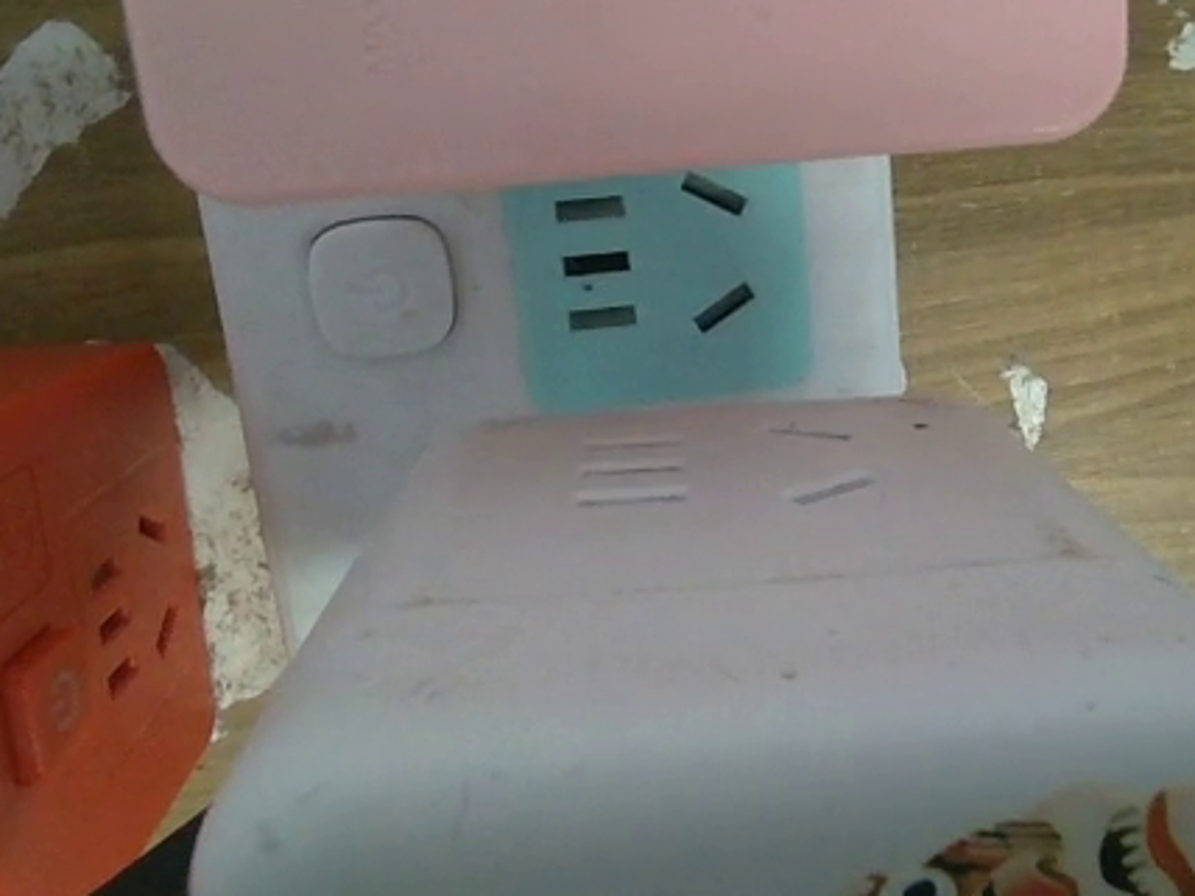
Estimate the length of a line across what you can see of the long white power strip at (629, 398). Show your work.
Physical span ≈ 7.7 cm
Opposite edges: (247, 423), (904, 381)
Span in pixels = √((904 − 247)² + (423 − 381)²) = 658 px
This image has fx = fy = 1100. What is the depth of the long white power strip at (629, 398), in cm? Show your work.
Distance from the camera = focal length × physical span ÷ span in pixels = 1100 × 7.7 ÷ 658 = 12.9 cm
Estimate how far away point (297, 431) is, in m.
0.124
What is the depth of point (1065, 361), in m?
0.170
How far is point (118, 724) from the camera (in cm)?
12.5
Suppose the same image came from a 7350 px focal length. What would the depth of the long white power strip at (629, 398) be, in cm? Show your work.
Distance from the camera = focal length × physical span ÷ span in pixels = 7350 × 7.7 ÷ 658 = 86.0 cm
